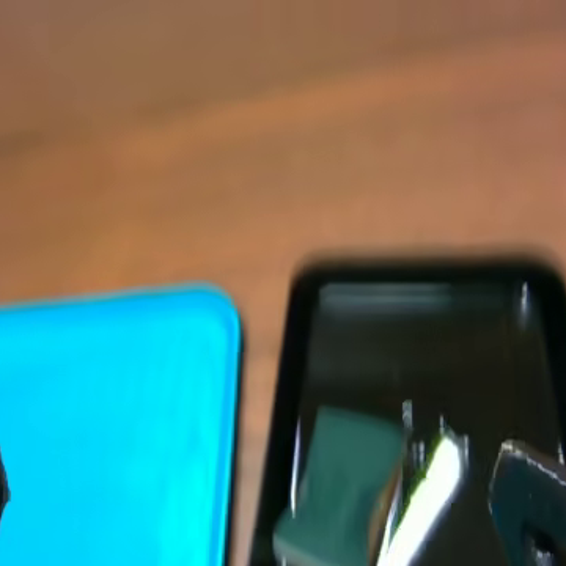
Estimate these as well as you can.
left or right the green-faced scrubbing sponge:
right
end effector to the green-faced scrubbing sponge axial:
172 mm
